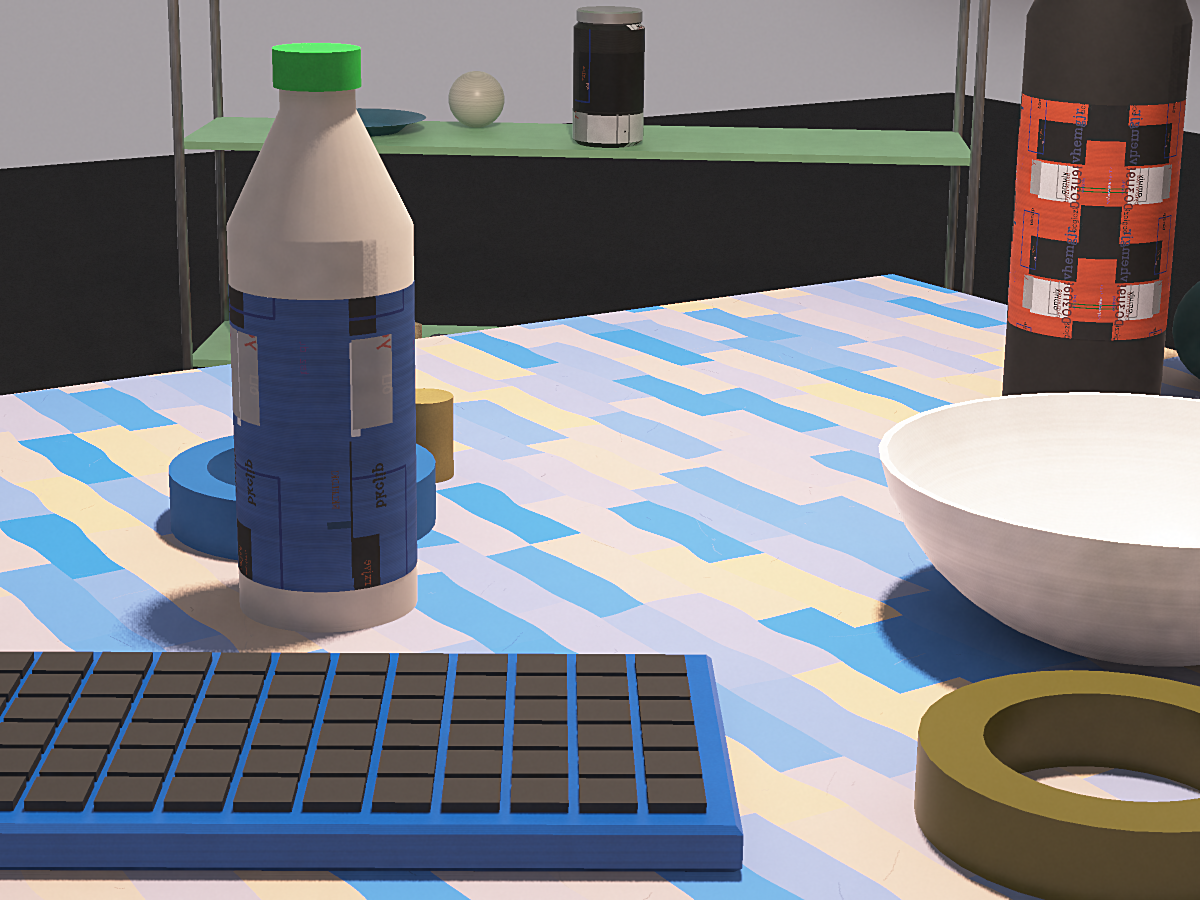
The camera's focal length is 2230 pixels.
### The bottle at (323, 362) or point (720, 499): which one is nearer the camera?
bottle at (323, 362)

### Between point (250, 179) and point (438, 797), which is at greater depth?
point (250, 179)

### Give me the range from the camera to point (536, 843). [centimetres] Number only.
60.6

